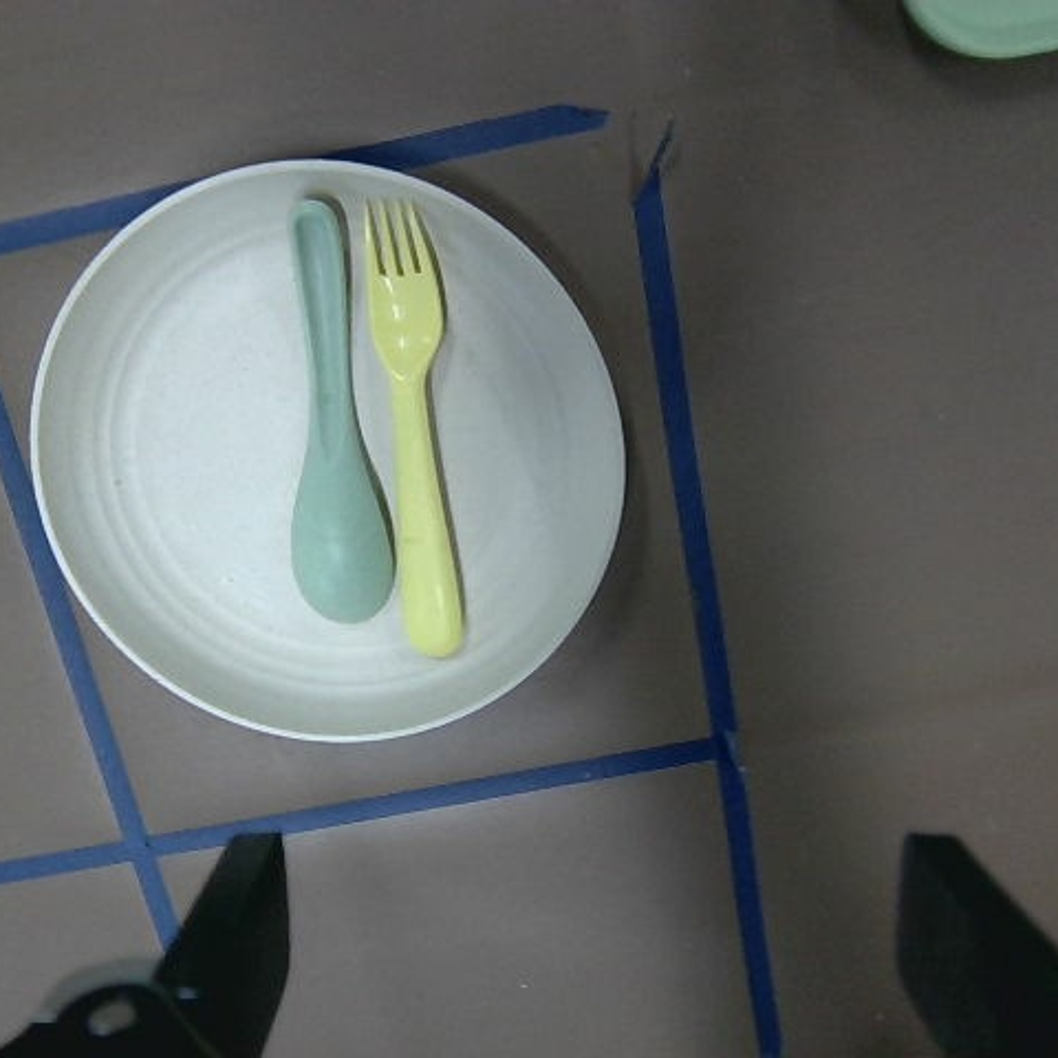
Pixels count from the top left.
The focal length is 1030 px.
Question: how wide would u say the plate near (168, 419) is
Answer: Roughly 20.3cm.

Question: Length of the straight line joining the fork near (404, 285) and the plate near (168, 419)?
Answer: ~10.0cm

